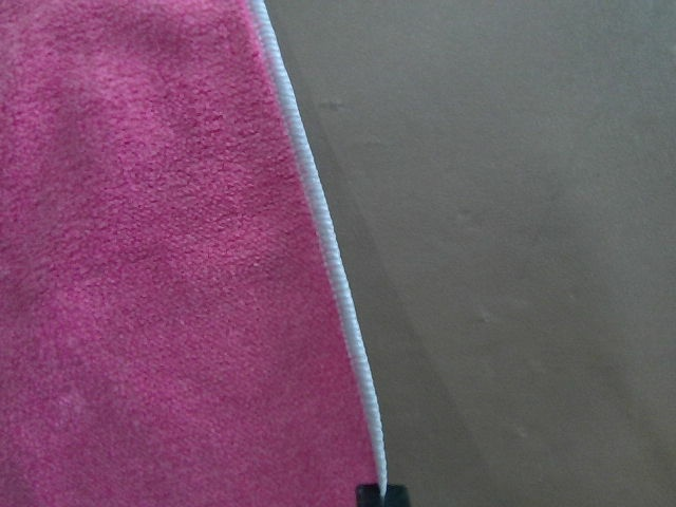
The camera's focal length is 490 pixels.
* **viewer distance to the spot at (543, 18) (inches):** 7
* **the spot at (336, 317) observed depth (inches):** 6
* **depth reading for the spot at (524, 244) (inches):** 7
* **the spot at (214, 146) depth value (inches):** 7
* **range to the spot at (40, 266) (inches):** 7
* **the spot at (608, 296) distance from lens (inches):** 6
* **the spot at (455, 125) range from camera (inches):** 7
